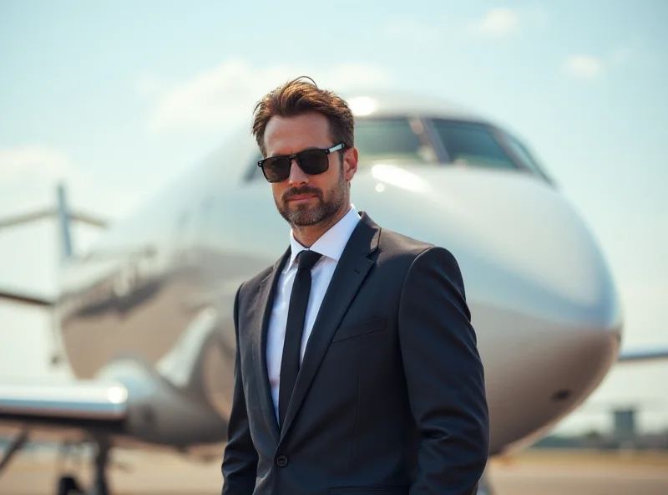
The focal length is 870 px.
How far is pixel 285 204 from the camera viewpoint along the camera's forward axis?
2.71 metres

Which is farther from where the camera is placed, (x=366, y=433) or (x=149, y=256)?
(x=149, y=256)

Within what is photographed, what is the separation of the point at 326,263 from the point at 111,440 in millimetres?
8983

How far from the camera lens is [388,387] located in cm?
241

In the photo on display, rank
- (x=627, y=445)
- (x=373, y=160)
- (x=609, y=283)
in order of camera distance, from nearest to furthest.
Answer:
(x=609, y=283) → (x=373, y=160) → (x=627, y=445)

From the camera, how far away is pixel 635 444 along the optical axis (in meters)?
57.6

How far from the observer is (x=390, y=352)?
7.90 feet

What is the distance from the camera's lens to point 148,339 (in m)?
9.27

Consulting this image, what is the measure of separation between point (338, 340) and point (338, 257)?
325 mm

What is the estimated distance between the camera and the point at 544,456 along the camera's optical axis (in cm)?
5284

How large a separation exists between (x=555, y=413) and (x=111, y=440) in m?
7.29

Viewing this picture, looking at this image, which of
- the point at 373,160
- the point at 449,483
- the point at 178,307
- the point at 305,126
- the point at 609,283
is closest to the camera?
the point at 449,483

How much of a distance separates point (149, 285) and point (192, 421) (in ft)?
4.95

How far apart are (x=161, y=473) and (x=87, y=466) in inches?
935

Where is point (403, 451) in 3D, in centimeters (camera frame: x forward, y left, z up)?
(240, -19, -57)

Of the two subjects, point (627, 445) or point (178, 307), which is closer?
point (178, 307)

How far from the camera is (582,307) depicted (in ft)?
15.5

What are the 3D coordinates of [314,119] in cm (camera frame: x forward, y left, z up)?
(265, 6, 39)

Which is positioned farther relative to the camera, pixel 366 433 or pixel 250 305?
pixel 250 305

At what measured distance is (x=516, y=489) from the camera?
18125 mm

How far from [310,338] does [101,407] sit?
7355 mm

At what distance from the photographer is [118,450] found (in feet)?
42.2

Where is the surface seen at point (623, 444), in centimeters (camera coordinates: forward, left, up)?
(5875, -1963, -1334)
